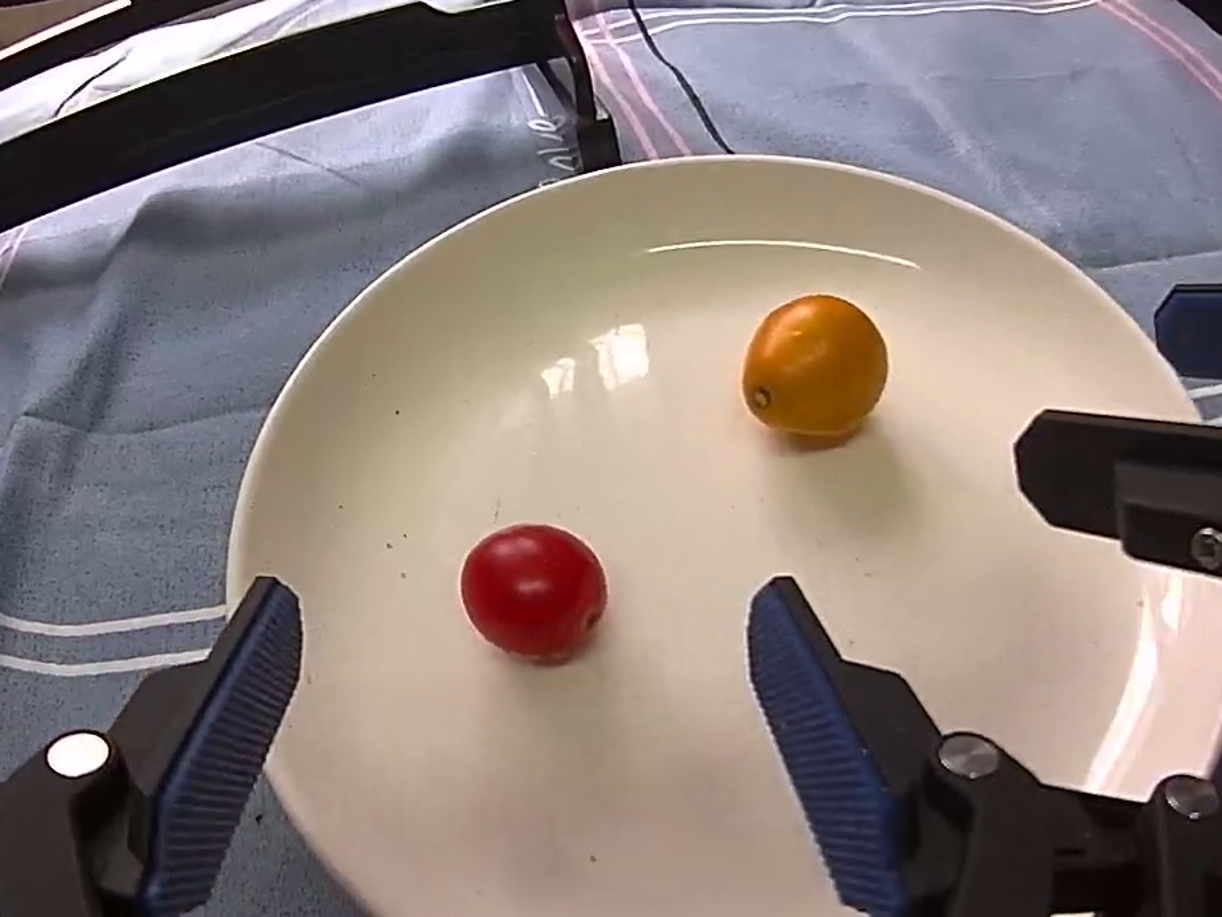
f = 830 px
1. To list the red tomato at [532, 612] after the orange-yellow fruit at [813, 364] when naming things across the image from one edge to the other, which edge, left or right, do you begin at?
Right
2. Which would survive longer if the image were gradually cropped from the right: the orange-yellow fruit at [813, 364] or the red tomato at [532, 612]?
The red tomato
